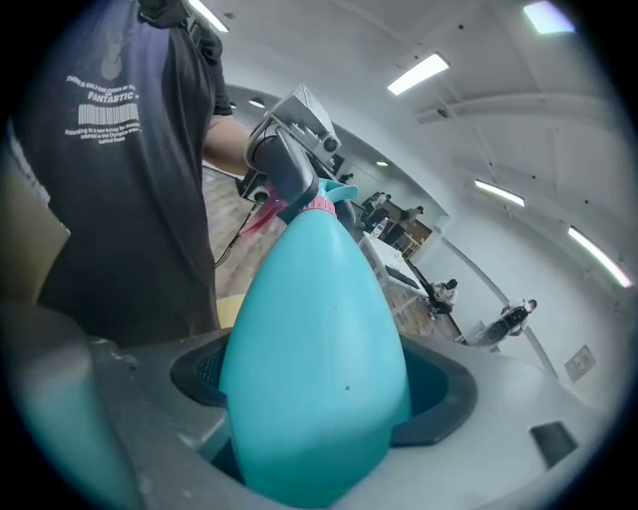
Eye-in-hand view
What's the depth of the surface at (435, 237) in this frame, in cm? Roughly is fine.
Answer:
The surface at (435, 237) sits about 508 cm away.
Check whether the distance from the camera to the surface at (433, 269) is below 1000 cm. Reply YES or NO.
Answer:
YES.
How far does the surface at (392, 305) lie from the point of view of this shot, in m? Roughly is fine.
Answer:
It's 2.65 m away.
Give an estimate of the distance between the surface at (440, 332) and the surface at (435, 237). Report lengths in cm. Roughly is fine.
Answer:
It comes to 390 cm.
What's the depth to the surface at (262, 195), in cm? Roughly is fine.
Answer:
20 cm.
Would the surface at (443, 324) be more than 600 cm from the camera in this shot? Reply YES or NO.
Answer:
NO.
